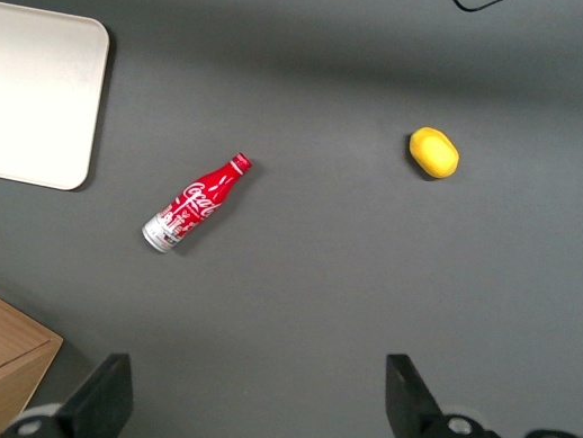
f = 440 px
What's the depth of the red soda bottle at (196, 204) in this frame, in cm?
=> ~63.4 centimeters
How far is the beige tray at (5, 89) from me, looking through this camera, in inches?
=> ~26.1 inches
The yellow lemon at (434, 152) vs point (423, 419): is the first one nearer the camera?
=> no
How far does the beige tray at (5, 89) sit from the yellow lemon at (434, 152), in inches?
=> ~26.5 inches
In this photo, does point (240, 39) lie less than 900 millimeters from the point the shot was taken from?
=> yes
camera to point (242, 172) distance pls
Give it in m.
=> ~0.657 meters
